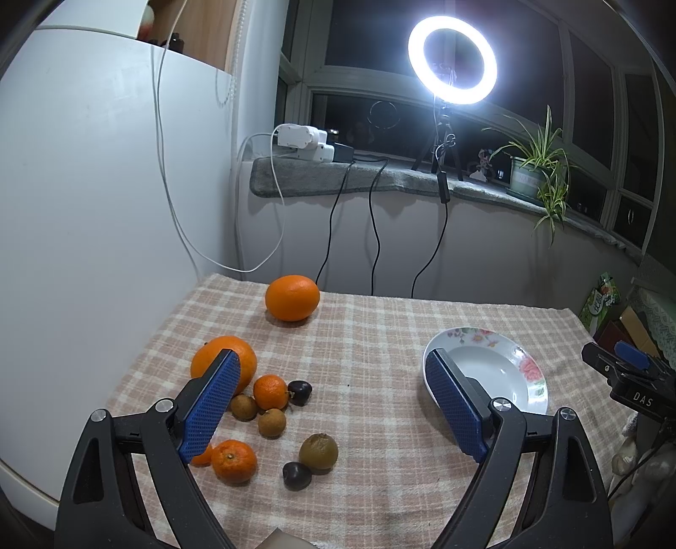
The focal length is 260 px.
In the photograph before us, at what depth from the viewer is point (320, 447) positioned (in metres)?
0.182

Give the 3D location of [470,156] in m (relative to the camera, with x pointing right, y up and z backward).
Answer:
(0.696, 0.632, -1.080)

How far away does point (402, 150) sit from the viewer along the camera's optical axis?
1178 millimetres

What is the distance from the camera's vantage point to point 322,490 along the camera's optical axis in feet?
0.544

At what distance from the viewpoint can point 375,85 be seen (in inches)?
37.83

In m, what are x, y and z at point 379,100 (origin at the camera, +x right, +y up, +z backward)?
(0.227, 0.886, -1.039)

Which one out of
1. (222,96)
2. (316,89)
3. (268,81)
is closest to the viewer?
(222,96)

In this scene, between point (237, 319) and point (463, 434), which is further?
point (237, 319)

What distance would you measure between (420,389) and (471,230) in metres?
0.433

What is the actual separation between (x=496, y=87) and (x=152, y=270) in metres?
1.617

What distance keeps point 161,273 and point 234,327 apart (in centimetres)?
13.4

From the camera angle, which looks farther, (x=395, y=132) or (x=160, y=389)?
(x=395, y=132)

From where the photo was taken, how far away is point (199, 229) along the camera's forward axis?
41.3 cm

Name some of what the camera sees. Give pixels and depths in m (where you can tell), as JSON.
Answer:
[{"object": "ring light", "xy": [452, 61]}, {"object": "white cabinet", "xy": [85, 210]}, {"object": "kiwi", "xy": [318, 452], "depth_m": 0.179}, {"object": "big orange", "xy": [292, 297], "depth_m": 0.338}]

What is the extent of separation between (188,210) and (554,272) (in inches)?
37.15

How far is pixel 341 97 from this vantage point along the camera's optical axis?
1.044 meters

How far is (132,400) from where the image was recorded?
20.0 cm

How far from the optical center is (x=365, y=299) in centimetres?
42.7
